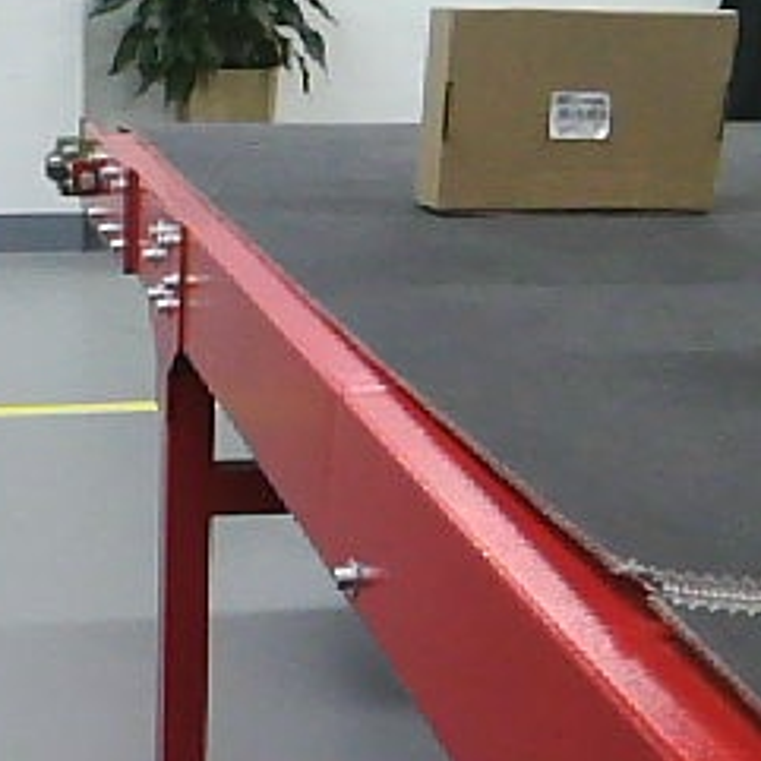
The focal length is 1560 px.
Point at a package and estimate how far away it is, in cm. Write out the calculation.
Pixel: (554, 105)
Edges: (424, 110), (721, 110)
Size in the image = 721 - 424 = 297 px
Physical size ≈ 22.1 cm
Distance = focal length · physical size / size in the image = 1560 · 22.1 / 297 = 116.1 cm
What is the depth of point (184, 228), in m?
1.162
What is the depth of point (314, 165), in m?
1.400
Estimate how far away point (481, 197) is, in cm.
120.0
